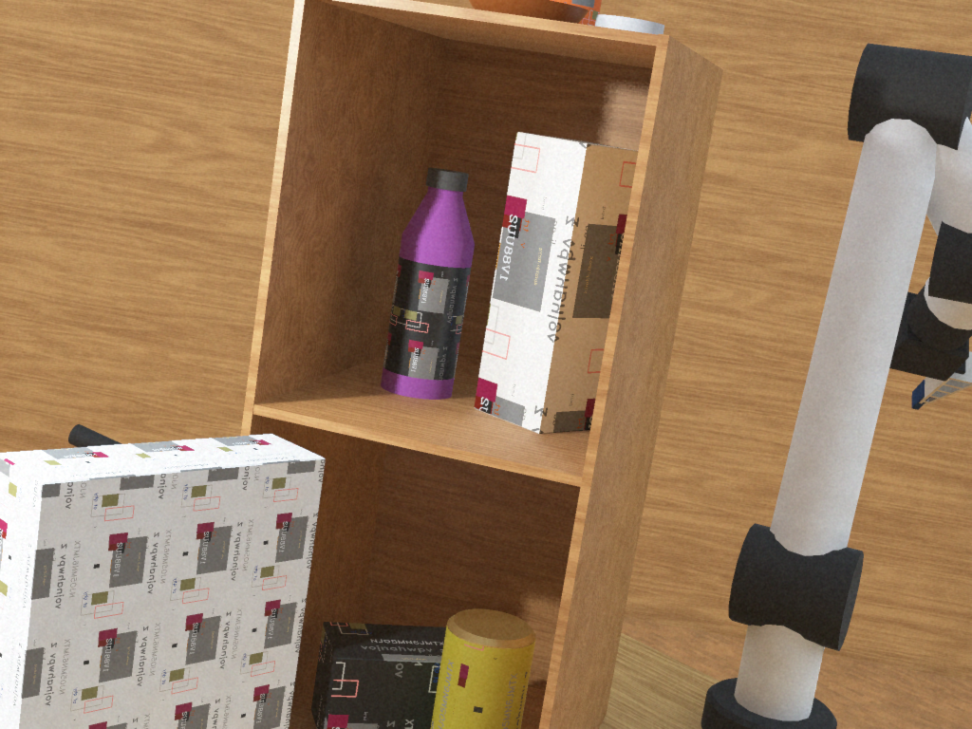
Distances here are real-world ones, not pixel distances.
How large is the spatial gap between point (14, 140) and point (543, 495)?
284.6 cm

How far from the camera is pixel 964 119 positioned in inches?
46.00

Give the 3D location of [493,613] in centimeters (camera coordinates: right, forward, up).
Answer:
(0.5, 103.3, -18.7)

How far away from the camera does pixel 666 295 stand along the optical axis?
1.037 m

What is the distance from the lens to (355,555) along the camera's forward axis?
1.196 m

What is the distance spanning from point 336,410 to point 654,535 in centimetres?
276.5

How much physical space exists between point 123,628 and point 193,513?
0.073m

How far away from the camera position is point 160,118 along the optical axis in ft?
11.725

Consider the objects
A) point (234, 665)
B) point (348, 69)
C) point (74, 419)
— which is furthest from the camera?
point (74, 419)

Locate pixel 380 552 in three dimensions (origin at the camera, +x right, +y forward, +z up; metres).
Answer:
(-0.095, 1.236, -0.169)

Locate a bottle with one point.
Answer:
(430,292)

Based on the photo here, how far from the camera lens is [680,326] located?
3.519 meters

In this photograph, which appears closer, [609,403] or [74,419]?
[609,403]

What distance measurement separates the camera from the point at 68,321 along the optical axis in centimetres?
369.2

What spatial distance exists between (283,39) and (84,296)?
2.845ft

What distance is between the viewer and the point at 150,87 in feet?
11.691

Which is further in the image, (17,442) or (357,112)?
(17,442)

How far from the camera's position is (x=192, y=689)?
0.805 meters
